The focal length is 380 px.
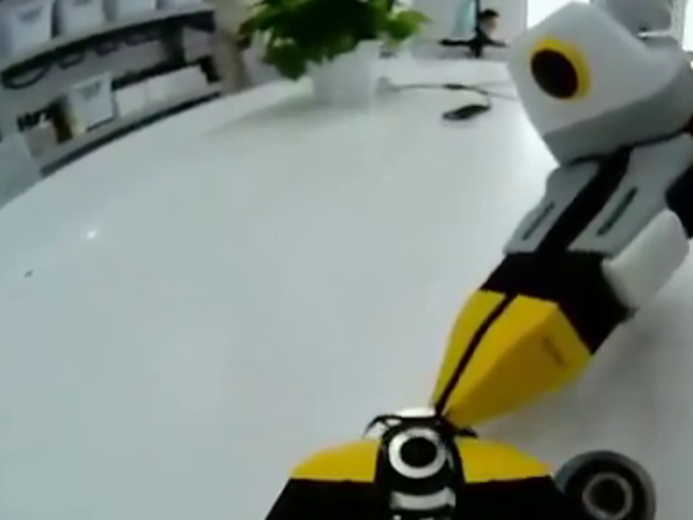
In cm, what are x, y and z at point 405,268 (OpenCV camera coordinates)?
(3.7, 0.6, 23.7)

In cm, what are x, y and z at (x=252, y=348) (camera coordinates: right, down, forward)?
(-5.1, 4.6, 19.6)

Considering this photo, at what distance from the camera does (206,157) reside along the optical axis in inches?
20.58

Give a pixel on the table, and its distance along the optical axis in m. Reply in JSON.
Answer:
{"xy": [222, 292], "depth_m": 0.241}

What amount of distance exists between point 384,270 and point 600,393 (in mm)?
145

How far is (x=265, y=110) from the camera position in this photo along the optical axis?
0.78 metres

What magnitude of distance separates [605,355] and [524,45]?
0.502ft

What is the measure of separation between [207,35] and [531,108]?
9.336ft

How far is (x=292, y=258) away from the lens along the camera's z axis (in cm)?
26.5

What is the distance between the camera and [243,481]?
13.3 cm

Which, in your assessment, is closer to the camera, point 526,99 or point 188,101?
point 526,99

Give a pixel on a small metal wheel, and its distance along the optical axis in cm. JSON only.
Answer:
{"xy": [416, 454], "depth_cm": 11.7}

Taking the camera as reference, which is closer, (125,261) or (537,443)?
(537,443)

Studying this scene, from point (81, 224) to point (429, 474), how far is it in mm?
475

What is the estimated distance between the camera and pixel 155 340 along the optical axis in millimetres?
209

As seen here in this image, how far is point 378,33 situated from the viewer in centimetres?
64.2

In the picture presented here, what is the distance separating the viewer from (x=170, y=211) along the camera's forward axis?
372mm

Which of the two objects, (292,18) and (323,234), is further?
(292,18)

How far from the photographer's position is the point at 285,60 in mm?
667
